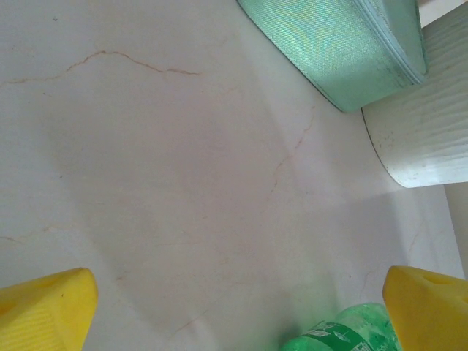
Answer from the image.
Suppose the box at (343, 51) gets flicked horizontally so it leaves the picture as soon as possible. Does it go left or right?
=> right
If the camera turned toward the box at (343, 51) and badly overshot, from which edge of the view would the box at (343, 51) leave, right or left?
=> left
